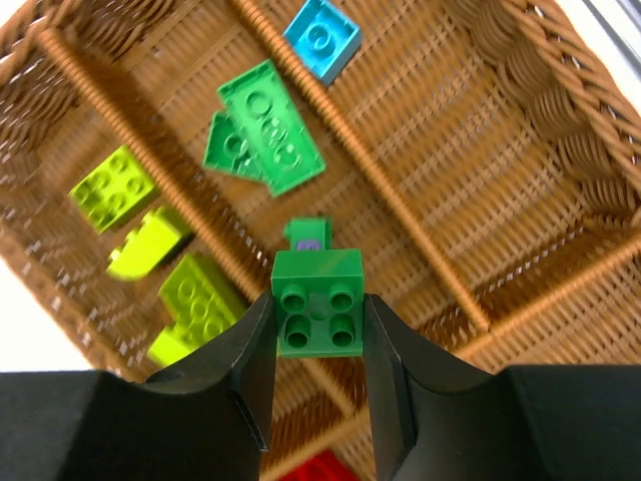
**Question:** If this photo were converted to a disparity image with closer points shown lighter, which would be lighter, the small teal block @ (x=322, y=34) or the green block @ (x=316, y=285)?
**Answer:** the green block

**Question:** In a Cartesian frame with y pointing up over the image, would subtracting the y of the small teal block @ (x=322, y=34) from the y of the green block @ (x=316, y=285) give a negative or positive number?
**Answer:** negative

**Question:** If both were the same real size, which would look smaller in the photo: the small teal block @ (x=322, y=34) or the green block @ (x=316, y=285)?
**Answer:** the small teal block

